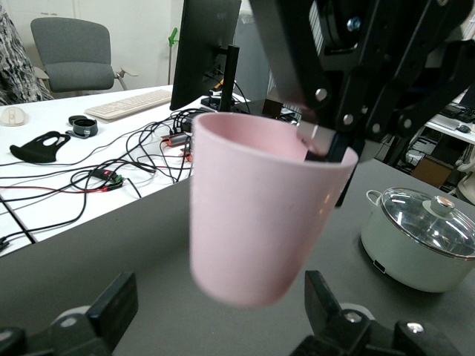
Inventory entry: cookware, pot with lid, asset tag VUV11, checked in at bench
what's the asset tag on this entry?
The asset tag is VUV11.
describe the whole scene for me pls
A pink cup is held up in front of the camera by a black robotic gripper, above a dark grey surface with a lidded pot on the right. Behind it is a white desk with tangled cables, a keyboard, a mouse and a monitor. A grey office chair stands on the far side of the desk.
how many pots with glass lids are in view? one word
One
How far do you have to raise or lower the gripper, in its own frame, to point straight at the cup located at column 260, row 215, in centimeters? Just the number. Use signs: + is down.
-4.4
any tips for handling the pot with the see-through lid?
Keep it level so the lid stays on.
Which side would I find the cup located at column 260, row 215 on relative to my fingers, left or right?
right
